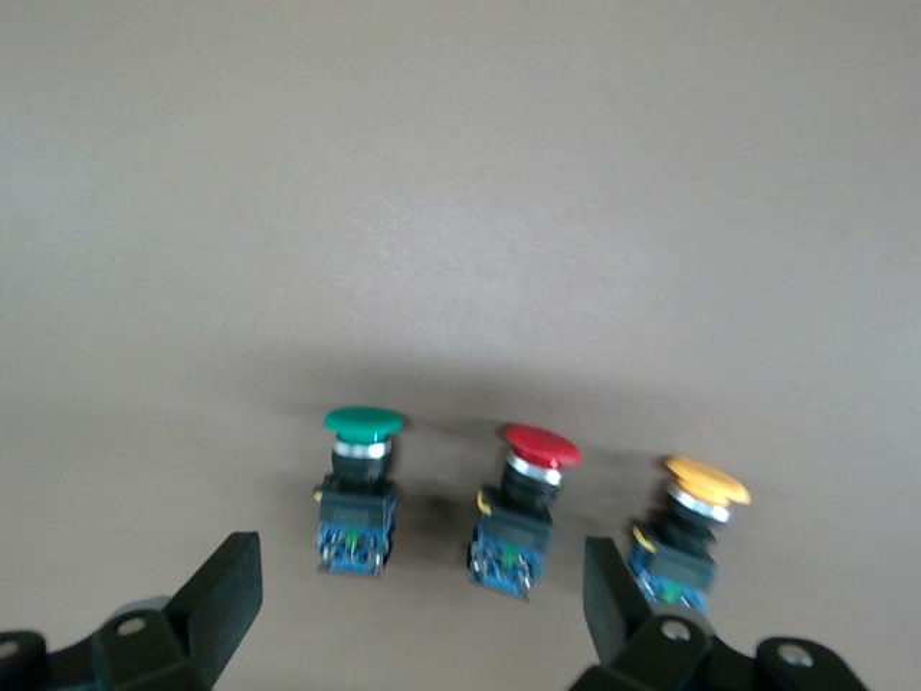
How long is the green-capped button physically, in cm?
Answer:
About 3.7 cm
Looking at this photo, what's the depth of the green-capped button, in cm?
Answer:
About 26.6 cm
